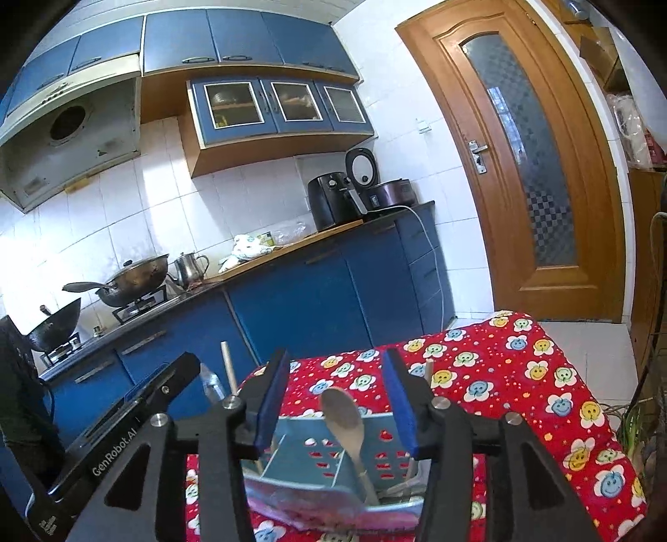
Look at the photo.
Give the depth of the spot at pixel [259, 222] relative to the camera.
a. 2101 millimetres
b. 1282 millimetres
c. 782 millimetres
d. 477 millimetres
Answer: b
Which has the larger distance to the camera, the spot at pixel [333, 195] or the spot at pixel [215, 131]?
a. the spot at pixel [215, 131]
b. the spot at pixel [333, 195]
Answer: b
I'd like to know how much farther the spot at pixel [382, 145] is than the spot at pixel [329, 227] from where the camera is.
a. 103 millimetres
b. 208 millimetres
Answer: b
